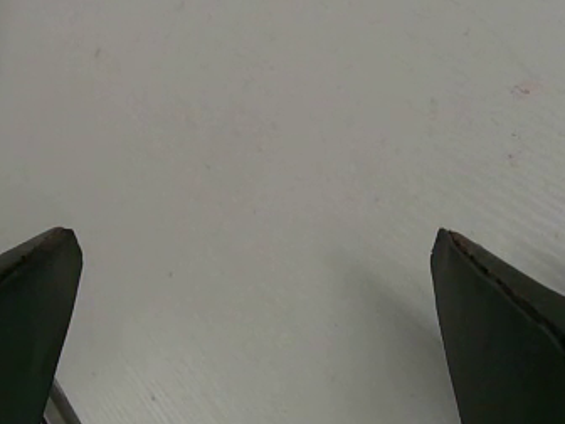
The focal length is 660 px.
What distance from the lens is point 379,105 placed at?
24.5 cm

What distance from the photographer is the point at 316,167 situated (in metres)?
0.268

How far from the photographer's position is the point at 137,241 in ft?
1.192

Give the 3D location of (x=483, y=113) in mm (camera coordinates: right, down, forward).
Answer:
(66, -33, 215)

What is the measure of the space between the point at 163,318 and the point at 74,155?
0.130 metres

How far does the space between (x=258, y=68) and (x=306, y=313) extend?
0.109 m

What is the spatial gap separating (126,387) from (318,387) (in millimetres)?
147

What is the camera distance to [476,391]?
12.0 centimetres

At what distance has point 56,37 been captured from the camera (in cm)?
42.3

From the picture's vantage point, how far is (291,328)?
281mm

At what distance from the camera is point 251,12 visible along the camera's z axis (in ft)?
0.959

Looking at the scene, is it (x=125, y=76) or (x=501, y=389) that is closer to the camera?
(x=501, y=389)

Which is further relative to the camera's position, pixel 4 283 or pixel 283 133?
pixel 283 133

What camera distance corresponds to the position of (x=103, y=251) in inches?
15.29

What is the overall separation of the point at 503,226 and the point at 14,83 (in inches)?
15.08

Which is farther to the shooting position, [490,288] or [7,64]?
[7,64]

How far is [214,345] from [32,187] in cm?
21.1

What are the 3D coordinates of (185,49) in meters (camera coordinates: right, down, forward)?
(-0.049, -0.081, 0.326)

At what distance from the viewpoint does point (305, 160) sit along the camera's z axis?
272 millimetres

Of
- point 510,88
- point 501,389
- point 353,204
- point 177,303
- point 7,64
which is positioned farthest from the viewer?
point 7,64

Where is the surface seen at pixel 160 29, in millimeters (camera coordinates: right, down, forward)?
(-64, -96, 342)

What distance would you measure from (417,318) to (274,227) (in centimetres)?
7.8

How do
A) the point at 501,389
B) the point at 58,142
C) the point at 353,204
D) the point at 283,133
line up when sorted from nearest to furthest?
1. the point at 501,389
2. the point at 353,204
3. the point at 283,133
4. the point at 58,142
